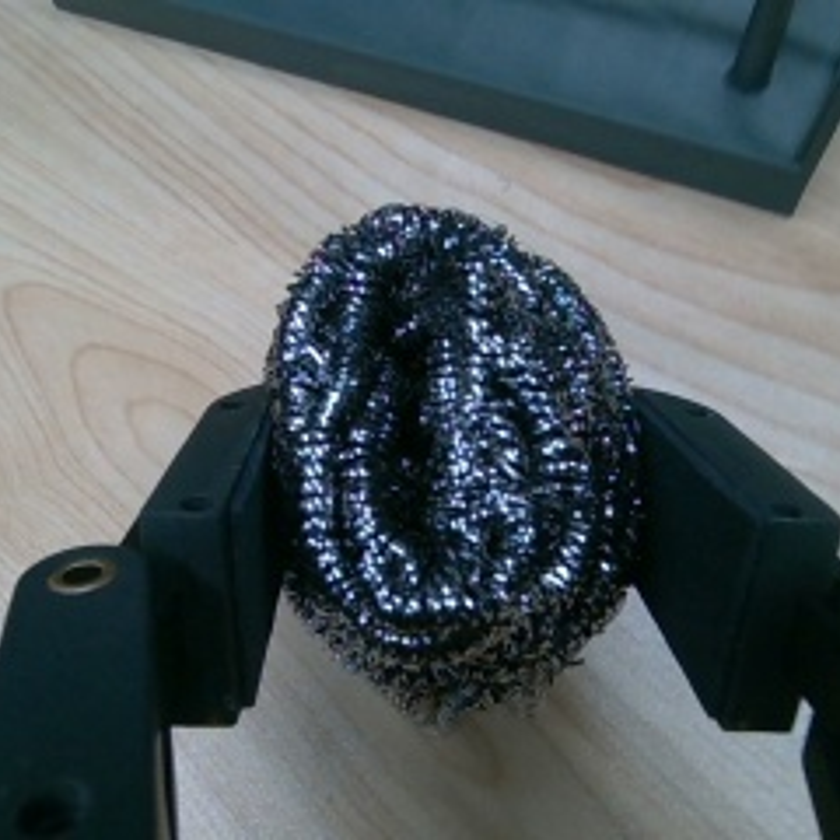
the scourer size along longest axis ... 2.4 in
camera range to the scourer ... 3.5 in
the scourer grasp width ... 1.7 in
